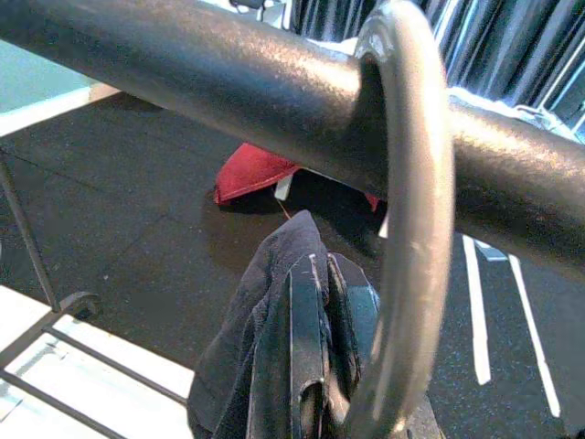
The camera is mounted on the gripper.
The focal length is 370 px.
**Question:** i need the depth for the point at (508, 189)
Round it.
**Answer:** 8 cm

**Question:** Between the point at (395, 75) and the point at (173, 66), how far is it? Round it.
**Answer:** 6 cm

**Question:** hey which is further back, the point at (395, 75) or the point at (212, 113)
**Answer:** the point at (212, 113)

